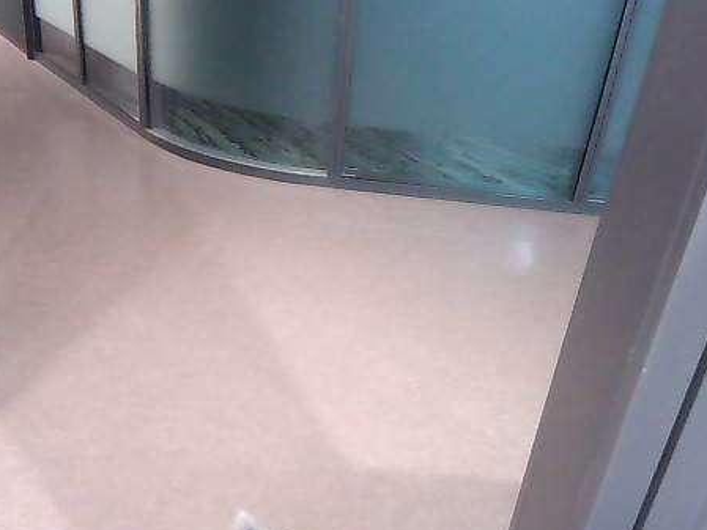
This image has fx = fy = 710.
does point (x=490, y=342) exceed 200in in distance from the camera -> Nope
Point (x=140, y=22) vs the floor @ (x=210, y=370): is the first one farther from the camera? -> Yep
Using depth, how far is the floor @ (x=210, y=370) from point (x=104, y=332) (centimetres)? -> 29.2cm
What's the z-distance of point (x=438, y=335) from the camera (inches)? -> 72.7in
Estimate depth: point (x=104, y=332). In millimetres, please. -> 1692mm
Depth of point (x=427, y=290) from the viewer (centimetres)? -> 206.4cm
